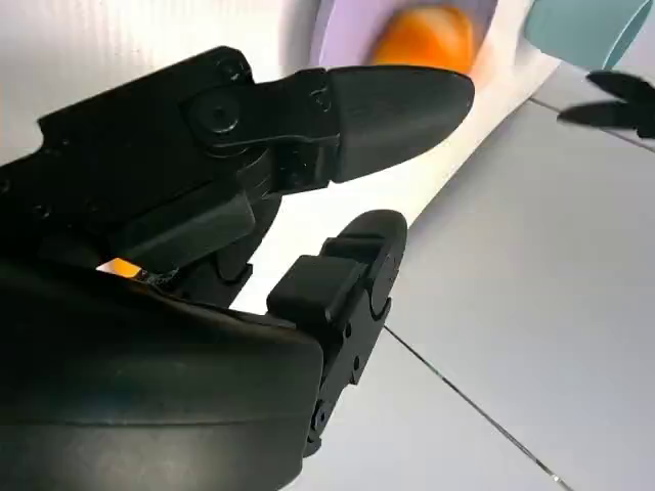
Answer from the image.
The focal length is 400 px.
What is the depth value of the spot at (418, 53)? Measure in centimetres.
about 31.1 centimetres
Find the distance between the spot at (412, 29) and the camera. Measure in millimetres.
about 308 millimetres
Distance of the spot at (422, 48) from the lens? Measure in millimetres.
about 311 millimetres
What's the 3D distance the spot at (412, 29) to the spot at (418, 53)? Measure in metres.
about 0.019 metres
